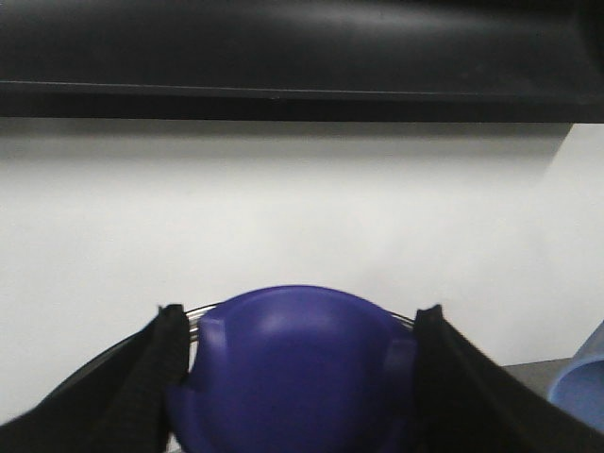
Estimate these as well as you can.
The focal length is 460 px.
Comparing point (x=423, y=303) with point (x=128, y=42), the nearer to the camera is point (x=128, y=42).
Comparing point (x=242, y=262) with point (x=103, y=31), the nearer to the camera is point (x=103, y=31).
Comparing point (x=41, y=53) with point (x=442, y=125), the nearer to the camera is point (x=41, y=53).
Point (x=543, y=106) appears at a camera distance of 36.0 cm.
The Euclidean distance from point (x=41, y=53) to point (x=242, y=262) measures 22.7 cm.
The vector from point (x=442, y=125) to point (x=128, y=42) has a length of 26.8 cm.
